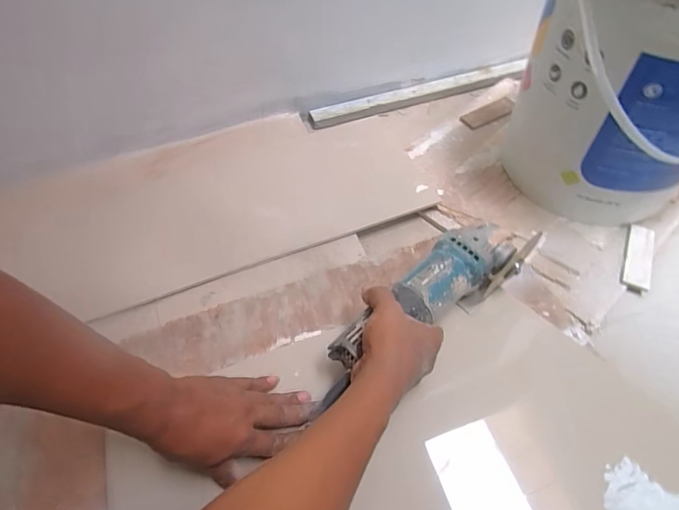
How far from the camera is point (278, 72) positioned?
0.717 m

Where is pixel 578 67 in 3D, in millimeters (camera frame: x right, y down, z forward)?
(269, -211, 491)

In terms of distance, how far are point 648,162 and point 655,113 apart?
0.068m

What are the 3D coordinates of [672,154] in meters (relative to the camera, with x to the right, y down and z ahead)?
(0.375, -0.113, 0.491)

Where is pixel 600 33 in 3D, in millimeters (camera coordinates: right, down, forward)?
(267, -227, 447)

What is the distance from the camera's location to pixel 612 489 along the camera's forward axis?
15.71 inches

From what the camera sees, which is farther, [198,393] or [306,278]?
[306,278]

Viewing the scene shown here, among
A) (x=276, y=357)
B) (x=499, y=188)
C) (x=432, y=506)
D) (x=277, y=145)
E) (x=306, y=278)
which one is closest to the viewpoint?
(x=276, y=357)

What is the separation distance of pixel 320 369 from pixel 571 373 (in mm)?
2120

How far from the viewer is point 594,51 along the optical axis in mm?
462

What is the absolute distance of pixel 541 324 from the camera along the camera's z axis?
2288mm

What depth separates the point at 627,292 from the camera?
57.1cm

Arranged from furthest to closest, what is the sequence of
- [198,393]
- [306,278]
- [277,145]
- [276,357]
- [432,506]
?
[432,506] → [277,145] → [306,278] → [276,357] → [198,393]

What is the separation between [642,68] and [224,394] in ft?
1.715

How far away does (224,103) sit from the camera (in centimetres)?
73.4

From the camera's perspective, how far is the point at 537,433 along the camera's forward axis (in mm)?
2514

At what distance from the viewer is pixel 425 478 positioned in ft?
7.906

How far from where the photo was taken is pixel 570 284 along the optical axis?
0.573m

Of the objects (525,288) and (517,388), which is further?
(517,388)

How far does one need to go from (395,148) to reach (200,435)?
0.539 m

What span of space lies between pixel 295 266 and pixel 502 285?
27.1 cm

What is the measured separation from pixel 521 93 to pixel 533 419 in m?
2.293

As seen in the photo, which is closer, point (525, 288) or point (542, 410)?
point (525, 288)
